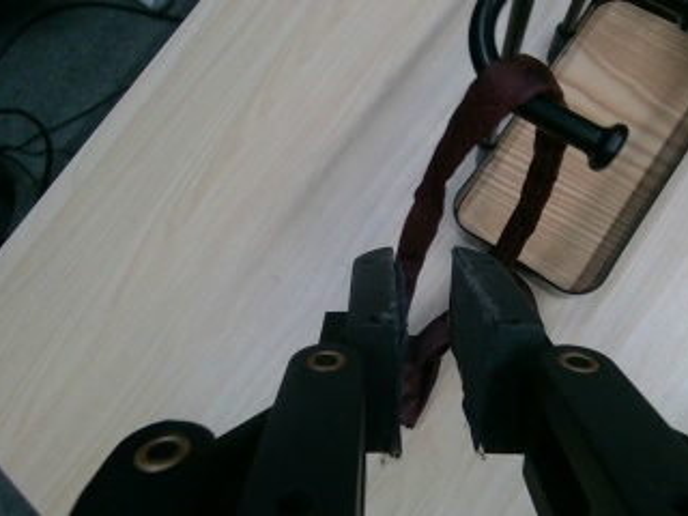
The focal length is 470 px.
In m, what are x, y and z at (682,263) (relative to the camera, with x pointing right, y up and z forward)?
(0.210, -0.003, 0.271)

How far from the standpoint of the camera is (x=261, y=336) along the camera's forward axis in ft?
1.073

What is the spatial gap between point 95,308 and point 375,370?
342 millimetres

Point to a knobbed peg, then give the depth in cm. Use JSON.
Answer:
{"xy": [572, 123], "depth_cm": 11.7}

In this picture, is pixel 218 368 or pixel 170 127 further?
pixel 170 127

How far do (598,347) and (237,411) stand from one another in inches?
9.36

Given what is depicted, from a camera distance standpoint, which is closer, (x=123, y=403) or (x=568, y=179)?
(x=568, y=179)

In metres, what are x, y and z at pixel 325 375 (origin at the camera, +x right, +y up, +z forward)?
(-0.003, -0.018, 0.070)

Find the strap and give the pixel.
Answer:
(454, 151)

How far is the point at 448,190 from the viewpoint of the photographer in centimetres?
31.4

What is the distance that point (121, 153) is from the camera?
38.8cm

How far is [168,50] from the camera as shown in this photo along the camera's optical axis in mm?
398

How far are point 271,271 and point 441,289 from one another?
0.392 feet

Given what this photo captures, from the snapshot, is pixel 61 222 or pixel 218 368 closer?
pixel 218 368

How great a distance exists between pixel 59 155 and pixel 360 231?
49.99 inches

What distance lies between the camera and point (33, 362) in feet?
1.210

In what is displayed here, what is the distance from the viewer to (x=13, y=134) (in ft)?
4.445

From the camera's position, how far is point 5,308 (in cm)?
38.5

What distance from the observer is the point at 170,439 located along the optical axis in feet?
0.205
